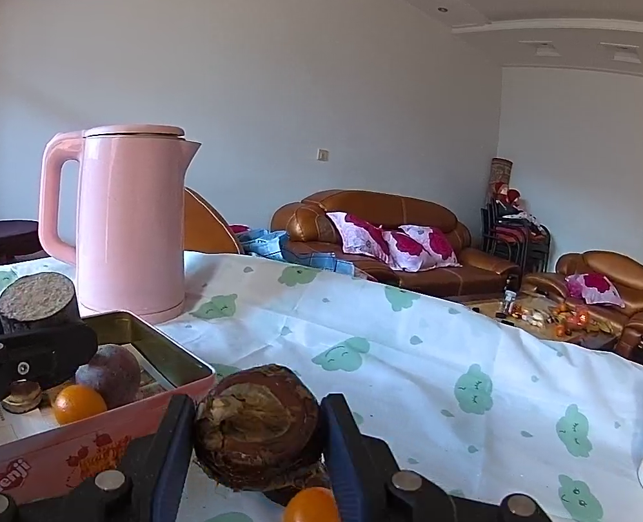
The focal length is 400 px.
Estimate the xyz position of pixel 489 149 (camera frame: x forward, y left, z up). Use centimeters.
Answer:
(434.9, -205.3, 135.3)

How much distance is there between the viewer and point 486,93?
13.578ft

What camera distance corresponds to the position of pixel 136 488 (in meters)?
0.065

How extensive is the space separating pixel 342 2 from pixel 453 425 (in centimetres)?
345.8

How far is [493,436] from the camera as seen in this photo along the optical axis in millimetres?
298

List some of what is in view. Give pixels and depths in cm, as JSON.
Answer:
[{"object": "orange", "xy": [80, 404], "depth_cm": 21.2}]

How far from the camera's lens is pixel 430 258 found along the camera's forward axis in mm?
2926

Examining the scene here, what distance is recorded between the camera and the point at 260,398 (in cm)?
10.2

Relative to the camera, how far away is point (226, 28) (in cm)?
239.8

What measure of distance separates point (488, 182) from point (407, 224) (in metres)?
1.886

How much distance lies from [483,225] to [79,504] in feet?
14.599

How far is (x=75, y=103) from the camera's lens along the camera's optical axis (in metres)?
1.972

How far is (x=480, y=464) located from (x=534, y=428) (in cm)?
10.3

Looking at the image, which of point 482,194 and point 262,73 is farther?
point 482,194

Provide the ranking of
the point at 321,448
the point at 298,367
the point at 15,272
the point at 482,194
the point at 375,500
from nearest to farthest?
the point at 375,500 < the point at 321,448 < the point at 298,367 < the point at 15,272 < the point at 482,194

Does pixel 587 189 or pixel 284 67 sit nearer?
pixel 284 67

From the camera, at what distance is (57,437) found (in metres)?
0.161

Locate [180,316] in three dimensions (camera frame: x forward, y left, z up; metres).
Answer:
(0.460, 0.172, -0.067)
